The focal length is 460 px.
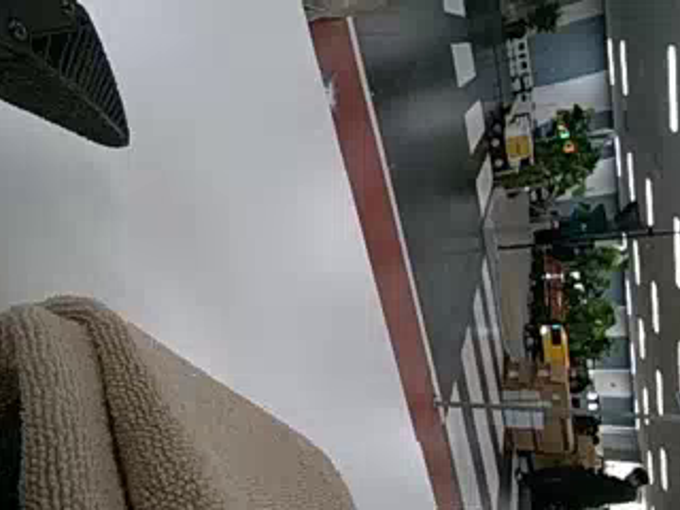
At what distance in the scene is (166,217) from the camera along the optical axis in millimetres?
258

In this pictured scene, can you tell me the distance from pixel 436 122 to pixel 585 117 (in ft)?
19.943

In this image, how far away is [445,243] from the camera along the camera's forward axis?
4.477 metres

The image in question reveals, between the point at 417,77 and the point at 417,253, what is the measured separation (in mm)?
1689

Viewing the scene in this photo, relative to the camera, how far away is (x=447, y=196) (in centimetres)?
481.7

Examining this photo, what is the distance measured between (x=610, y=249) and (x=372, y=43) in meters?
7.722

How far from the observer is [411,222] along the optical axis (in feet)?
11.749

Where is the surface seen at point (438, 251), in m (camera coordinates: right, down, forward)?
(0.880, -0.029, 4.229)

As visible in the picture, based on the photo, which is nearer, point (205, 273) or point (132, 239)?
point (132, 239)

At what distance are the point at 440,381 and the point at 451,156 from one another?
2.527m

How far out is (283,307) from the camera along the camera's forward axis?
362 millimetres

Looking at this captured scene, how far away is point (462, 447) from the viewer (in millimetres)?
4256

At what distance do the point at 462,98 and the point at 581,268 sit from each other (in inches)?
189.68

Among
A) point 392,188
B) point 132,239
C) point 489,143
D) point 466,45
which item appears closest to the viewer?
point 132,239

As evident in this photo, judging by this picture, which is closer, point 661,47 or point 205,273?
point 205,273

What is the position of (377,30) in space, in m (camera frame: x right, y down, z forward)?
(0.260, -1.606, 3.300)

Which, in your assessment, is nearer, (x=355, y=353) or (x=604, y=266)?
(x=355, y=353)

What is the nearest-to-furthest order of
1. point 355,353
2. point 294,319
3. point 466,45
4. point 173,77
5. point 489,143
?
point 173,77, point 294,319, point 355,353, point 466,45, point 489,143

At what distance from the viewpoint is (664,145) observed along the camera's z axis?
25.215 ft

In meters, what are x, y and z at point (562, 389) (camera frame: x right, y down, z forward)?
(3.261, 1.995, 7.020)

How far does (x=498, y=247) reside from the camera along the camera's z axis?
7051 mm

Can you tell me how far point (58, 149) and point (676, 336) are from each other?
895.8 cm

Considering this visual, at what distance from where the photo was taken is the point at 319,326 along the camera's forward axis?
1.353 feet
